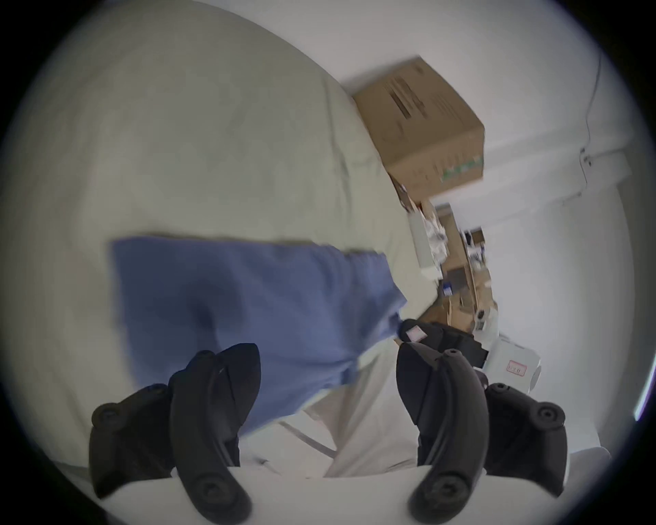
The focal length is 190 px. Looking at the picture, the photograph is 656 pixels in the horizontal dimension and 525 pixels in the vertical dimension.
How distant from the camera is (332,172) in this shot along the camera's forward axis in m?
0.361

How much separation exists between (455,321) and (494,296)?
172.7 centimetres

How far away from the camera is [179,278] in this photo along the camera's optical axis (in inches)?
4.68

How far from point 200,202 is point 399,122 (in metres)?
0.935

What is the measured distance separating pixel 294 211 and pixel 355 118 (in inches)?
27.77

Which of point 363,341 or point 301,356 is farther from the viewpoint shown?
point 363,341

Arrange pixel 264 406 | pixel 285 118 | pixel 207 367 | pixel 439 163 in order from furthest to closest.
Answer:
pixel 439 163 > pixel 285 118 > pixel 264 406 > pixel 207 367

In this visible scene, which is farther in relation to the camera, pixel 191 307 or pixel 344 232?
pixel 344 232

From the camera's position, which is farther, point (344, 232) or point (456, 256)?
point (456, 256)

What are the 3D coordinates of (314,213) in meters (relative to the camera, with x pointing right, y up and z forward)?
(-0.021, 0.076, 0.285)

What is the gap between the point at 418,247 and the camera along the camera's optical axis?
30.45 inches

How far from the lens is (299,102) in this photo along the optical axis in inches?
13.50

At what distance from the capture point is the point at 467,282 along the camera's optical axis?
1981 millimetres

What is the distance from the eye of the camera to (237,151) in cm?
19.5

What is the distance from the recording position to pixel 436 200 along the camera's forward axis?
2.424 metres

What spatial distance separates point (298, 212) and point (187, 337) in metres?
0.201

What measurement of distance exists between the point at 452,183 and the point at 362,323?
108.0 cm

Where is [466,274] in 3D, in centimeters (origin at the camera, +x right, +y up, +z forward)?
(169.7, -14.2, 200.6)

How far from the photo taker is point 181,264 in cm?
12.3

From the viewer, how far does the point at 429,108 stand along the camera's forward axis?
0.611 m

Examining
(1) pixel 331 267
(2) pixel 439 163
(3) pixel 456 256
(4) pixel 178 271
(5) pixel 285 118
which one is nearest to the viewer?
(4) pixel 178 271

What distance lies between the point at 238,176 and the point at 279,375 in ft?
0.707

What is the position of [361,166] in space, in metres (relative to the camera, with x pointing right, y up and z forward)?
(0.097, 0.279, 0.510)
